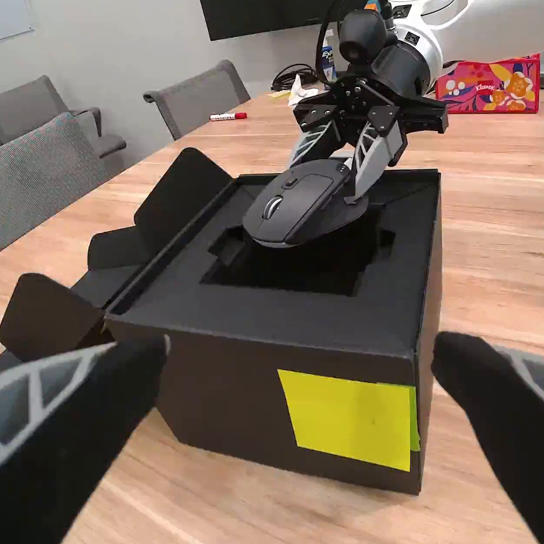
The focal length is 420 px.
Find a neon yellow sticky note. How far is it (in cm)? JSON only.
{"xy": [349, 419], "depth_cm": 24.8}
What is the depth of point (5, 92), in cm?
212.9
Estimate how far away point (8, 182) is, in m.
0.887
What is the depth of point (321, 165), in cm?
32.2
